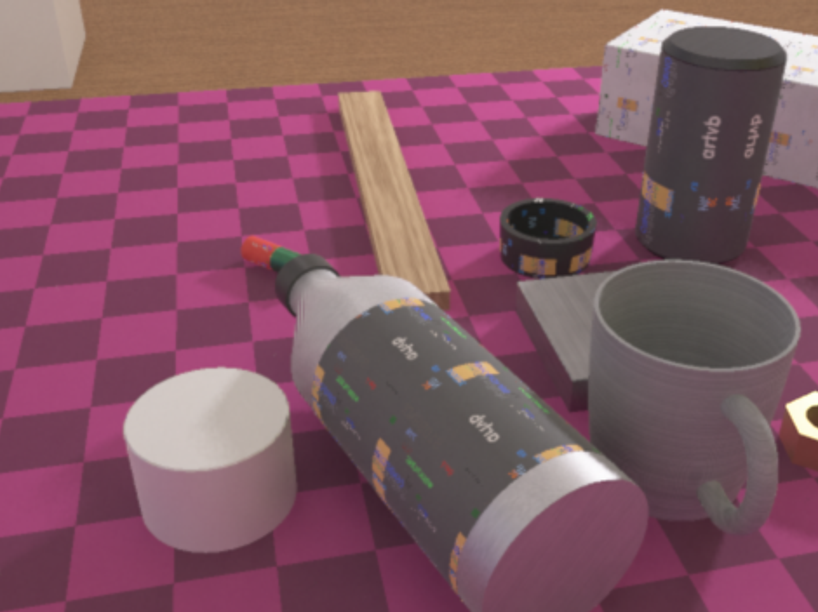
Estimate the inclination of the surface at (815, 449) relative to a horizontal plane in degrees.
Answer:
~89°
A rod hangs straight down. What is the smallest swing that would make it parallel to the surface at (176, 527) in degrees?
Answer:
~0°
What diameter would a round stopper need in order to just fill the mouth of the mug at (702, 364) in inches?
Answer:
~3 inches
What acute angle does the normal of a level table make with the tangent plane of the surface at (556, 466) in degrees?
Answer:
~90°
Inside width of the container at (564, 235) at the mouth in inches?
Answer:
~2 inches
